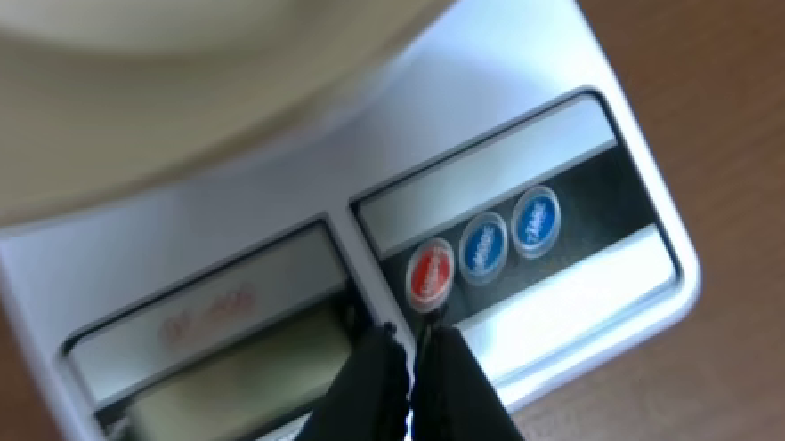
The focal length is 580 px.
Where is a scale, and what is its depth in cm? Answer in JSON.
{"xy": [194, 294], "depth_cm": 13.3}
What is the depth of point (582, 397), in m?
0.15
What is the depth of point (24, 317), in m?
0.13
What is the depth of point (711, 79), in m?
0.17
